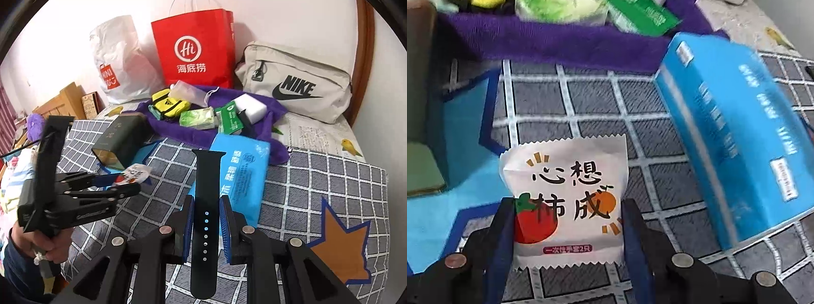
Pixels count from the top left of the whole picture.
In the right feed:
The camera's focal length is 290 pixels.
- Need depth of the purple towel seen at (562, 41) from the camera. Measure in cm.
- Approximately 21.4 cm.
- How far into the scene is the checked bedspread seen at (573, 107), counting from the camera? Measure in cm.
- Roughly 21.3 cm.
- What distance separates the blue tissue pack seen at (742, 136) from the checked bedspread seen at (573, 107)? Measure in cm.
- 12.0 cm
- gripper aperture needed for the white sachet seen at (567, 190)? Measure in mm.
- 43 mm, roughly.
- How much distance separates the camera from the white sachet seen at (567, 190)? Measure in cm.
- The depth is 11.6 cm.
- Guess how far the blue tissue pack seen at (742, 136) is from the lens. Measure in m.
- That's 0.151 m.
